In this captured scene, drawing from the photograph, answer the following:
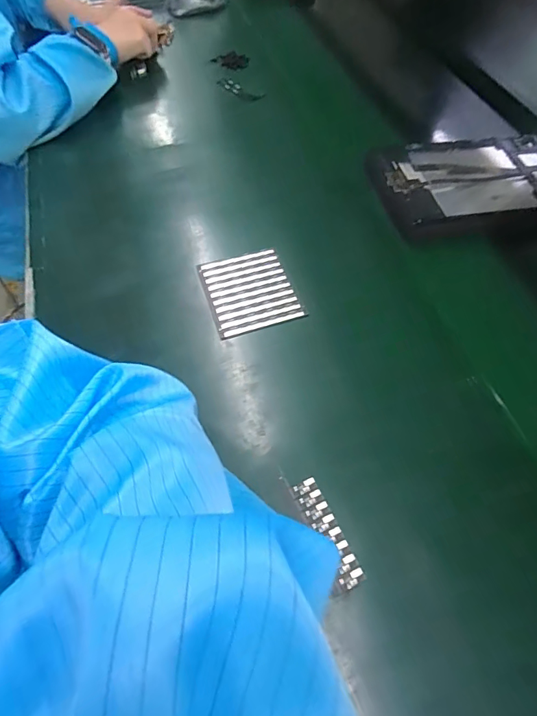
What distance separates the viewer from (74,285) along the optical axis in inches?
17.85

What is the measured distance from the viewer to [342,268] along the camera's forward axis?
0.51 meters

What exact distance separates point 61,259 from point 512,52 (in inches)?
50.63

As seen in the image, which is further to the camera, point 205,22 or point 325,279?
point 205,22

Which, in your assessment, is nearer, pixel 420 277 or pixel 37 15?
pixel 420 277

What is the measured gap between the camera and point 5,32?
519mm

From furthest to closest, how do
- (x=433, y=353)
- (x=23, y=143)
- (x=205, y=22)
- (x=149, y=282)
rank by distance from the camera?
1. (x=205, y=22)
2. (x=23, y=143)
3. (x=433, y=353)
4. (x=149, y=282)

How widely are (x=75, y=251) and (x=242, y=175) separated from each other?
0.34 metres

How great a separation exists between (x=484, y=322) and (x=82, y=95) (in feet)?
1.91

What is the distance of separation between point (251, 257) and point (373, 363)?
0.617 ft

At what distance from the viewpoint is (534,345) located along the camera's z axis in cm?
47.5

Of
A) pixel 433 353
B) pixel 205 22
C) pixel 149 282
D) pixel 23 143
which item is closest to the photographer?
pixel 149 282

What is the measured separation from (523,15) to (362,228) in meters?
1.01

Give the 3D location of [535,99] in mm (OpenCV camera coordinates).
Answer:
(742, -721, 1165)

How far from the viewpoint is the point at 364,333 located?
510 mm

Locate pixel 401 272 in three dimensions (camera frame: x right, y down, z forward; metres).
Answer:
(0.151, -0.098, 0.486)

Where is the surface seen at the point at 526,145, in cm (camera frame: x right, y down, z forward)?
(34.5, -28.5, 56.2)

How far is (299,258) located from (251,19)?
686 mm

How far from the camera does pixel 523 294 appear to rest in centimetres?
48.2

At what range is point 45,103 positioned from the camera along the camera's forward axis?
558 millimetres

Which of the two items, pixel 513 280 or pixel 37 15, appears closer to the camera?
pixel 513 280

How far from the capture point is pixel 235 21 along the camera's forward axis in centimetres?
87.1

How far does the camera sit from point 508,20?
105.4 centimetres
